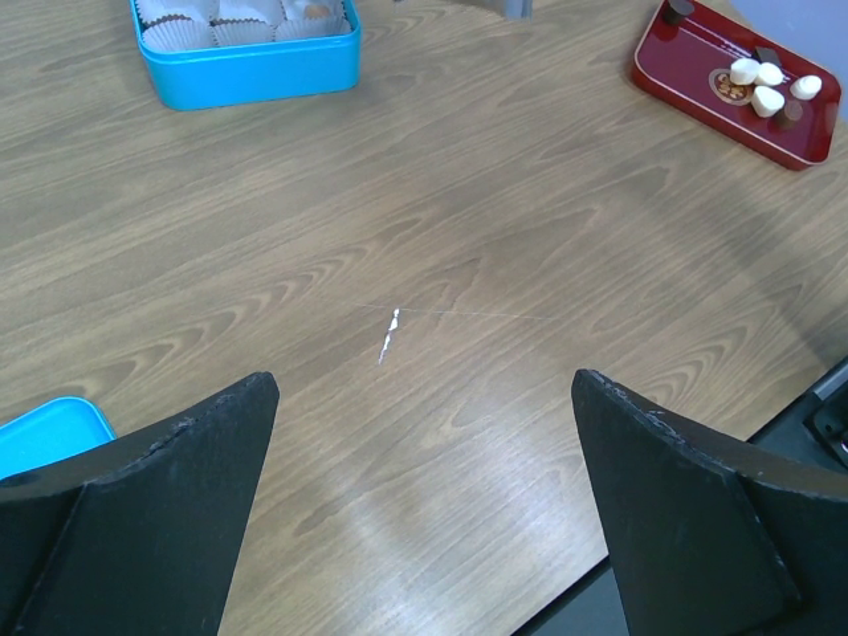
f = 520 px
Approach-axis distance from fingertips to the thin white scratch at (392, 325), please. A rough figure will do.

18cm

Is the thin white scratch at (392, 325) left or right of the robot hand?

Left

